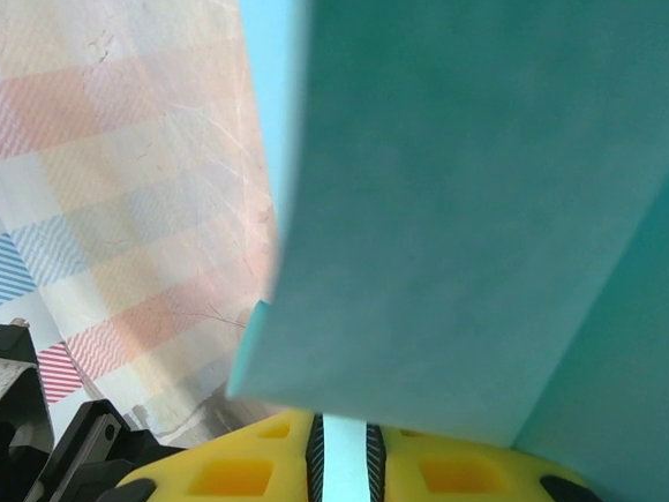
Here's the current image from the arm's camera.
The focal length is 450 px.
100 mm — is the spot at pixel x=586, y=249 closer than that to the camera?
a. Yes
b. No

a

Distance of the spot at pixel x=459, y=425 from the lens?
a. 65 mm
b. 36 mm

a

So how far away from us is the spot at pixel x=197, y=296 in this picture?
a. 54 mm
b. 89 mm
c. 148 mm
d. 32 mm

c

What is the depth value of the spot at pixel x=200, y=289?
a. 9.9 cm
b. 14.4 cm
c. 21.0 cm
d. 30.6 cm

b

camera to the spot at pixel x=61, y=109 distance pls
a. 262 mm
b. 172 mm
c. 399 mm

b

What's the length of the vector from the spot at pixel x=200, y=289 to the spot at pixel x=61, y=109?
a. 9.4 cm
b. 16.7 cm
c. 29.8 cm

a

